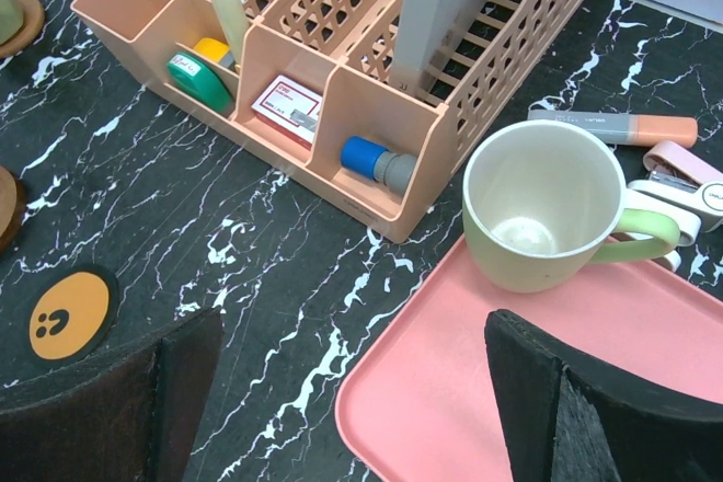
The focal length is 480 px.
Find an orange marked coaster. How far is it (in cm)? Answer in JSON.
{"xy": [72, 314], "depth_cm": 38.6}
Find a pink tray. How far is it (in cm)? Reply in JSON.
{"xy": [417, 422], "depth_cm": 31.4}
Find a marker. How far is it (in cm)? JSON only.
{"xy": [637, 130], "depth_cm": 34.3}
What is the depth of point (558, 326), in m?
0.320
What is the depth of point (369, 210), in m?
0.333
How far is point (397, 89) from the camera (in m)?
0.326
